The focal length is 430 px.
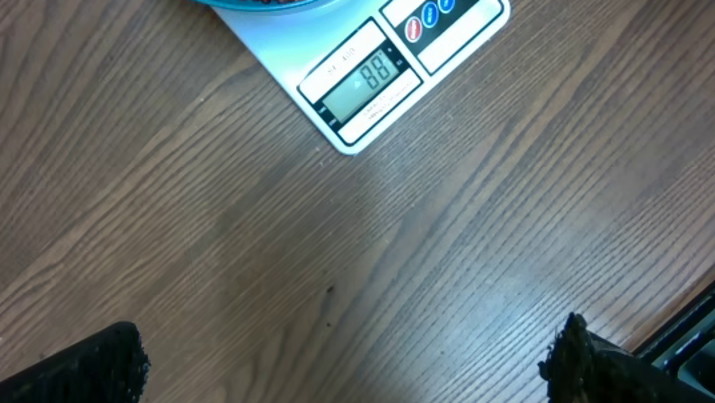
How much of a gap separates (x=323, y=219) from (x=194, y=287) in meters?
0.108

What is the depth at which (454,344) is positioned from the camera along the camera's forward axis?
334 millimetres

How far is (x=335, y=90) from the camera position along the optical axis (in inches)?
11.26

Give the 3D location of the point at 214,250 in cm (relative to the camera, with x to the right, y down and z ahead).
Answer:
(-10.5, 3.5, 31.6)

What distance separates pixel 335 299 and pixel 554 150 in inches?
7.69

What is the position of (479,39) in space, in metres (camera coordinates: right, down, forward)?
(0.082, -0.109, 0.289)

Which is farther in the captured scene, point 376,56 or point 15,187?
point 15,187

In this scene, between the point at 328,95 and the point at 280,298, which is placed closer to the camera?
the point at 328,95

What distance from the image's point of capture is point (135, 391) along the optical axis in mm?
93

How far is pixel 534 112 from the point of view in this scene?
12.28 inches

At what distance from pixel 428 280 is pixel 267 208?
0.131 metres

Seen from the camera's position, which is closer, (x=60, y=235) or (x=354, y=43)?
(x=354, y=43)

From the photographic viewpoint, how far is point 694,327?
331mm

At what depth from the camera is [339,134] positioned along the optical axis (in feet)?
0.960

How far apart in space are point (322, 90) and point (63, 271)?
0.756 feet

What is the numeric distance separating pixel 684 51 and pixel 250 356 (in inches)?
15.43

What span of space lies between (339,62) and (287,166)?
3.19 inches

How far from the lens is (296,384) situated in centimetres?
33.3

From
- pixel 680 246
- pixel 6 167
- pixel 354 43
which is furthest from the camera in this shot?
pixel 680 246

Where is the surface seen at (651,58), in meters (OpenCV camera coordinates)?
(0.213, -0.104, 0.310)

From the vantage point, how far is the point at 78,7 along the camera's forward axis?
0.290 metres

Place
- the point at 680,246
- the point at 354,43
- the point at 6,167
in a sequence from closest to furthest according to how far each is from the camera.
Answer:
the point at 354,43, the point at 6,167, the point at 680,246

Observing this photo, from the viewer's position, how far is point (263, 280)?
12.62 inches
